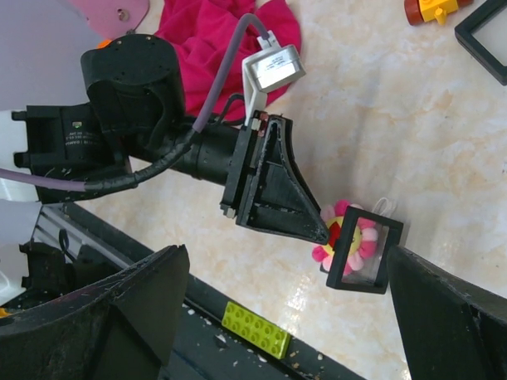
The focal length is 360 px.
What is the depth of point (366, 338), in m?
0.347
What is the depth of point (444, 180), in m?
0.333
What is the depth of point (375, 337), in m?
0.342
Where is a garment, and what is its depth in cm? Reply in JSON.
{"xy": [199, 21], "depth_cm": 47.4}
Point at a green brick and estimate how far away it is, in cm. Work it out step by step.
Pixel: (243, 323)
Opposite edges: (249, 341), (262, 318)
Span in pixels = sqrt((262 - 249)**2 + (341 - 318)**2) = 26 px
Physical span ~ 3.2 cm
Depth = focal length * physical span / span in pixels = 360 * 3.2 / 26 = 44.3 cm
